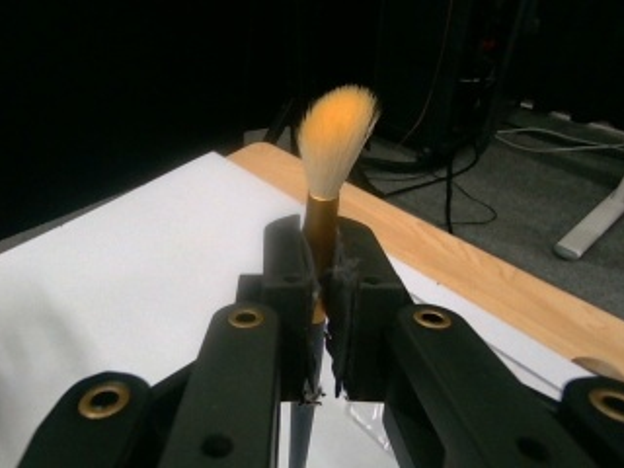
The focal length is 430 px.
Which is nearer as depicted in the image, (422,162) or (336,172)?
(336,172)

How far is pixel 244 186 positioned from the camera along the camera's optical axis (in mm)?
585

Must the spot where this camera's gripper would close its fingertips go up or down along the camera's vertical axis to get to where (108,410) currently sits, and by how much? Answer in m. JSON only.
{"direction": "down", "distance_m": 0.017}

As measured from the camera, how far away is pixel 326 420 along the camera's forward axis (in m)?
0.342

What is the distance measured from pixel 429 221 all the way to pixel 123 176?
100.4cm

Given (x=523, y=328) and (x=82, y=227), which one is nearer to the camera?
(x=523, y=328)

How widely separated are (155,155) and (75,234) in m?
0.786

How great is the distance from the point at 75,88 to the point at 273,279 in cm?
111.2

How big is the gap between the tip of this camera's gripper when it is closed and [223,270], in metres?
0.368

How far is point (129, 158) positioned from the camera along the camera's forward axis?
3.836 ft

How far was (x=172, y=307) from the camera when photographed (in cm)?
42.7

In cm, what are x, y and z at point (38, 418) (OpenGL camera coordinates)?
(-23.2, -15.7, -33.7)

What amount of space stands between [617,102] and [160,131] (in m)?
1.806

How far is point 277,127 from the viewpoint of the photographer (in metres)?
1.594

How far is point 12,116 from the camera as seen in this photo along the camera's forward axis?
2.887 ft

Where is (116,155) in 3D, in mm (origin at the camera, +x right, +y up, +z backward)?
(-546, 220, -1131)

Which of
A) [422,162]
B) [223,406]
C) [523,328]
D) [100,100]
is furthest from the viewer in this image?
[422,162]

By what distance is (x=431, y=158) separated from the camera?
1.712m

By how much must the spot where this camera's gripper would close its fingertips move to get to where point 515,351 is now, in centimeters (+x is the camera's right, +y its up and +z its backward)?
(18.1, -9.8, -27.9)

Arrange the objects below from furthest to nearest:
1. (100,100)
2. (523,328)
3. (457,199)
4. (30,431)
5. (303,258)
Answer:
(457,199) → (100,100) → (523,328) → (30,431) → (303,258)

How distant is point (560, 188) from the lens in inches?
63.36

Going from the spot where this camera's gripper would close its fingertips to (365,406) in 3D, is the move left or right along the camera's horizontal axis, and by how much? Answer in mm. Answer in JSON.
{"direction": "right", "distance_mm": 44}

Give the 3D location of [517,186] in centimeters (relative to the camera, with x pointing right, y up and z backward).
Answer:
(74.6, 17.5, -162.1)

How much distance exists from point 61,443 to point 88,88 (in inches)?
45.07

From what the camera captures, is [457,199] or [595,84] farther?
[595,84]

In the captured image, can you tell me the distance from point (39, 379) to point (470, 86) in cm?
166.0

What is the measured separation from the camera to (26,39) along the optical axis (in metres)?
0.844
